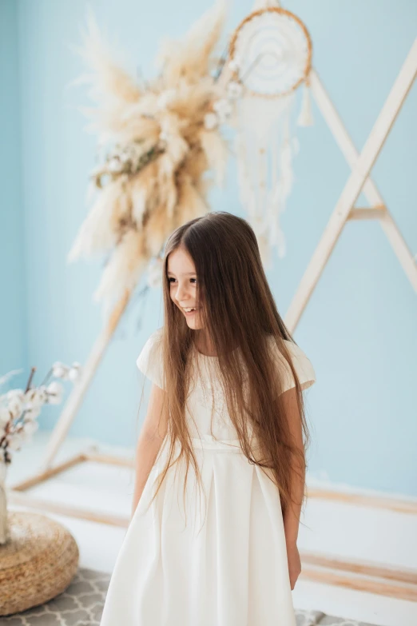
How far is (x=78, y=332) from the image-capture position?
9.90 feet

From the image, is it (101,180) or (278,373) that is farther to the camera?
(101,180)

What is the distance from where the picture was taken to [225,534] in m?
1.14

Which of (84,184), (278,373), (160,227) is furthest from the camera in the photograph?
(84,184)

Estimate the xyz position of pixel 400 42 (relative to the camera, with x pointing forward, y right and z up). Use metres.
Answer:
(2.25, 0.68, 0.96)

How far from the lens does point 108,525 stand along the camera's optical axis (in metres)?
2.12

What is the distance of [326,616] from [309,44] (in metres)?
1.68

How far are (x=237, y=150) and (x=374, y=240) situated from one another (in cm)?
62

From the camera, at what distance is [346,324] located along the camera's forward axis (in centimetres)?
244

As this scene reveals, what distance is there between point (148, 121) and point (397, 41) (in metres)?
0.94

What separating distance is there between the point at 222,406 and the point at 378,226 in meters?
1.43

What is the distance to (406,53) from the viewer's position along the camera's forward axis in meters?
2.25

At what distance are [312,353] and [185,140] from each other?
3.15 feet

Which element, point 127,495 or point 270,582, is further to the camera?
point 127,495

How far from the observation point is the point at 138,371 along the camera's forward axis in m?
2.63

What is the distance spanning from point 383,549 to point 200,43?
175 cm

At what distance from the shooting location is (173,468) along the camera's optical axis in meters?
1.21

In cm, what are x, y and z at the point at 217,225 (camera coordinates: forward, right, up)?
(112, 2, 15)

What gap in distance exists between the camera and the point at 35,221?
3.07 m

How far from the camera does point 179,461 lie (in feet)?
3.92

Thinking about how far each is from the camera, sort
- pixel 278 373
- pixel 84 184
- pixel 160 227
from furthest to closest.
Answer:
pixel 84 184, pixel 160 227, pixel 278 373

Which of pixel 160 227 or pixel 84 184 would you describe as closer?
pixel 160 227

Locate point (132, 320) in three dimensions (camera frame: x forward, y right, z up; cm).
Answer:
(285, -34, -3)
